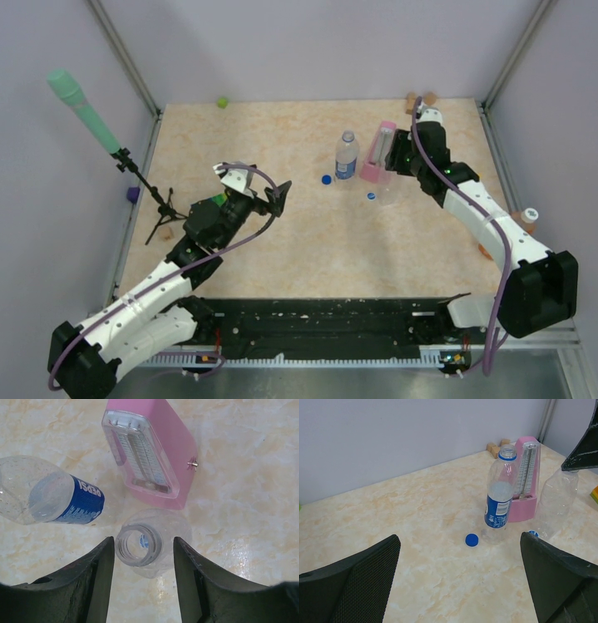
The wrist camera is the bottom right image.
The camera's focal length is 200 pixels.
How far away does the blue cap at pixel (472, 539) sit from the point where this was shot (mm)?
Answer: It's 470 mm away.
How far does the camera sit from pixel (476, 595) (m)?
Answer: 0.388 m, roughly.
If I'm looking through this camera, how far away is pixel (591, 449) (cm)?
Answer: 29.5 cm from the camera.
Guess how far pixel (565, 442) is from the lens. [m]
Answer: Close to 0.790 m.
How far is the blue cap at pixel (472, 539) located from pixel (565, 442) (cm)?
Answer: 63.3 cm or so.
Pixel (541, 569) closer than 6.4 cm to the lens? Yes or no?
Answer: no
